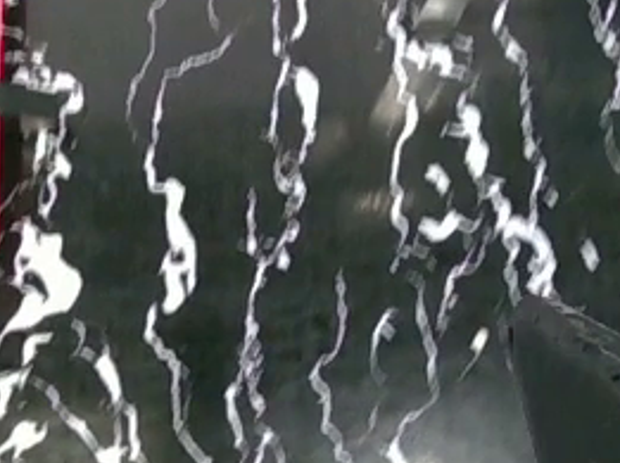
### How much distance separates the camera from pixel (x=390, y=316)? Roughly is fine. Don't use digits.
thirty-seven centimetres

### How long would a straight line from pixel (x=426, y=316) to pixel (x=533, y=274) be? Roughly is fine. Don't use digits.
five centimetres

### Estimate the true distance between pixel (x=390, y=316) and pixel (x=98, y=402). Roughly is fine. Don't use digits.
twelve centimetres

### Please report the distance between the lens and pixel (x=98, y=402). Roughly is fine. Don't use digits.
thirty-five centimetres

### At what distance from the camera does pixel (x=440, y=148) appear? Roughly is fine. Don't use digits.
thirty-nine centimetres

